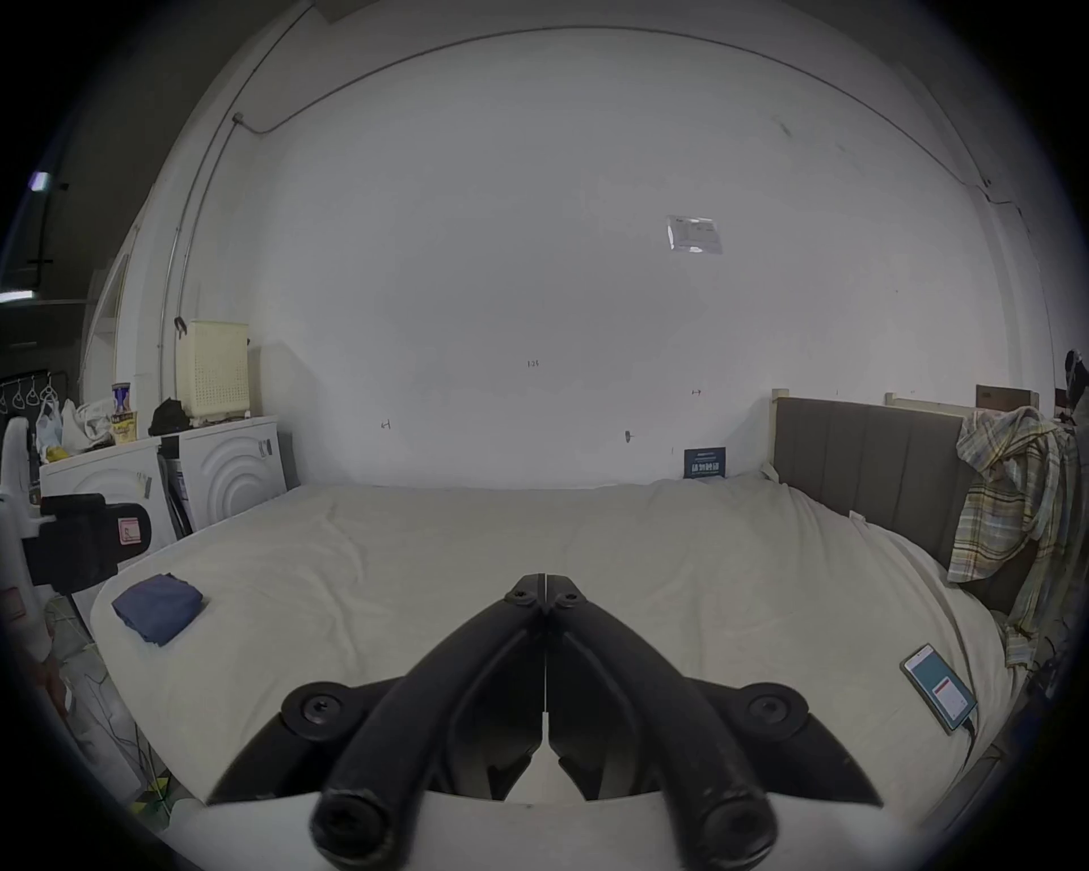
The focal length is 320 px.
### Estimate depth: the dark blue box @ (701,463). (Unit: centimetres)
That's 114.3 cm.

